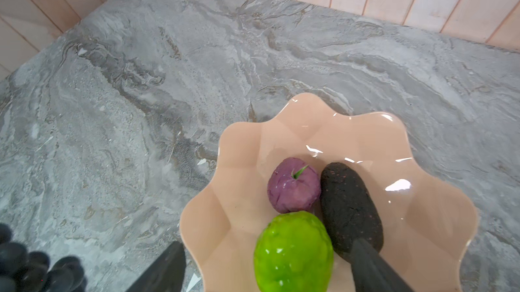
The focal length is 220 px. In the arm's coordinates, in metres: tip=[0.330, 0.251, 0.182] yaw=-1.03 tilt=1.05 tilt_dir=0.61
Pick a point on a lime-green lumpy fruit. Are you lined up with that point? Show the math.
Lime-green lumpy fruit: pixel (293, 255)
Spot straight below the gripper: (277, 263)
Offset right in the picture ~ 0.012 m
Offset up in the picture ~ 0.004 m
Picture right, in the arm's axes = (cos(yaw), sin(yaw)) = (cos(-1.03), sin(-1.03)) = (0.515, -0.857)
Picture up, in the arm's axes = (-sin(yaw), cos(yaw)) = (0.857, 0.515)
Move = offset right * picture right + offset up * picture up = 0.012 * (0.515, -0.857) + 0.004 * (0.857, 0.515) = (0.010, -0.008) m
New position = tip + move = (0.330, 0.251) + (0.010, -0.008) = (0.340, 0.243) m
Length of the move = sqrt(0.010**2 + (-0.008)**2) = 0.013 m
Lined up (within 0.02 m)? 0.013 < 0.02, so yes
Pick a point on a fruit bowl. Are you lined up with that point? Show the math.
Fruit bowl: pixel (428, 214)
Spot straight below the gripper: (277, 263)
Offset right in the picture ~ 0.140 m
Offset up in the picture ~ 0.036 m
Picture right, in the arm's axes = (cos(yaw), sin(yaw)) = (cos(-1.03), sin(-1.03)) = (0.515, -0.857)
Picture up, in the arm's axes = (-sin(yaw), cos(yaw)) = (0.857, 0.515)
Move = offset right * picture right + offset up * picture up = 0.140 * (0.515, -0.857) + 0.036 * (0.857, 0.515) = (0.103, -0.101) m
New position = tip + move = (0.330, 0.251) + (0.103, -0.101) = (0.433, 0.150) m
Length of the move = sqrt(0.103**2 + (-0.101)**2) = 0.144 m
Lined up (within 0.02 m)? 0.144 >= 0.02, so no
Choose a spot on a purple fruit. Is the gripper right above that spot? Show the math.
Purple fruit: pixel (293, 189)
Spot straight below the gripper: (277, 263)
Offset right in the picture ~ 0.016 m
Offset up in the picture ~ 0.060 m
Picture right, in the arm's axes = (cos(yaw), sin(yaw)) = (cos(-1.03), sin(-1.03)) = (0.515, -0.857)
Picture up, in the arm's axes = (-sin(yaw), cos(yaw)) = (0.857, 0.515)
Move = offset right * picture right + offset up * picture up = 0.016 * (0.515, -0.857) + 0.060 * (0.857, 0.515) = (0.060, 0.017) m
New position = tip + move = (0.330, 0.251) + (0.060, 0.017) = (0.390, 0.268) m
Length of the move = sqrt(0.060**2 + 0.017**2) = 0.062 m
Lined up (within 0.02 m)? 0.062 >= 0.02, so no
